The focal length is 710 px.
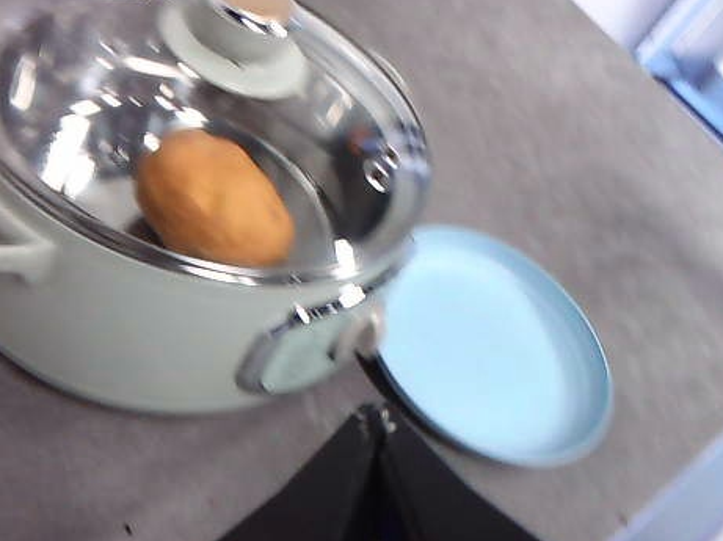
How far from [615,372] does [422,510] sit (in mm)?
526

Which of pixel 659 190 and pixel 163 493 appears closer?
pixel 163 493

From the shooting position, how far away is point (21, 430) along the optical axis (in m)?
0.36

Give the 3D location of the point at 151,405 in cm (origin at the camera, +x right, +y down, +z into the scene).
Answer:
(-10.2, 6.6, 34.8)

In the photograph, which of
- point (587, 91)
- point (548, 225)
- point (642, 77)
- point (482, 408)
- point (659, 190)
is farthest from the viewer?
point (642, 77)

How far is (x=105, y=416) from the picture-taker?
38.2cm

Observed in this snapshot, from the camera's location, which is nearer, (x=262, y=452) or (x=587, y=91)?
(x=262, y=452)

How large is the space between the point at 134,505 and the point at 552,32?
2.830 feet

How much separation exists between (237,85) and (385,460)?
0.25 m

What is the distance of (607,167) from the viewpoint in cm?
79.3

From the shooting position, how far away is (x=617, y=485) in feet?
1.62

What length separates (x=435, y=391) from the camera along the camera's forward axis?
473mm

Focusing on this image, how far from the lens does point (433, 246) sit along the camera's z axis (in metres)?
0.56

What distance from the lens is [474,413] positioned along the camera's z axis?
0.48 m

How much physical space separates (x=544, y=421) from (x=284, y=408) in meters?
0.19

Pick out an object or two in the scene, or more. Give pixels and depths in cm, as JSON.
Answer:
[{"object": "orange-brown potato", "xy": [212, 198], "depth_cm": 36.4}]

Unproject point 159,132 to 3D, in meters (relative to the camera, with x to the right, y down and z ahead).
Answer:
(-0.125, -0.085, 0.446)

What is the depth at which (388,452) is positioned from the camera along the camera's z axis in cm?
10.9
